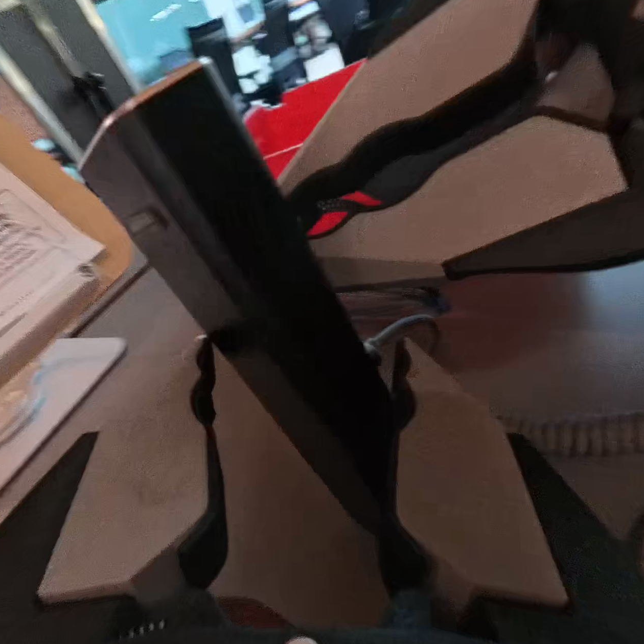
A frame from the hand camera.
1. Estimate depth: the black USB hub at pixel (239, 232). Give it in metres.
Approx. 0.088 metres
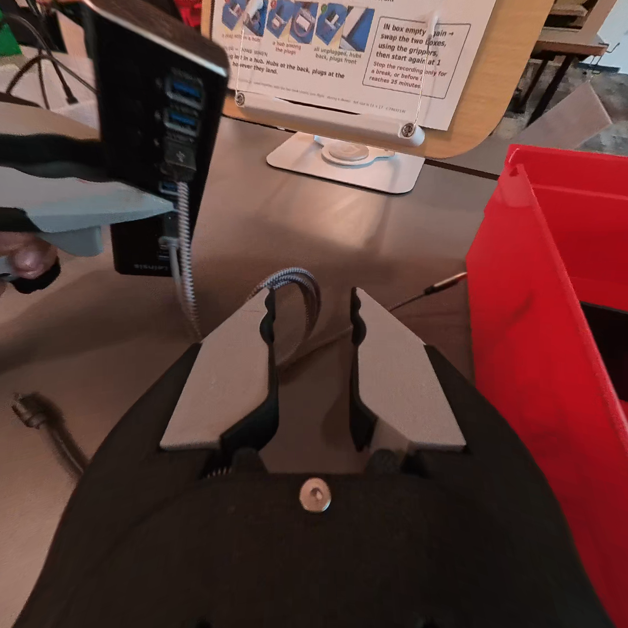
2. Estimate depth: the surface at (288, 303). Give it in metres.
Approx. 0.238 metres
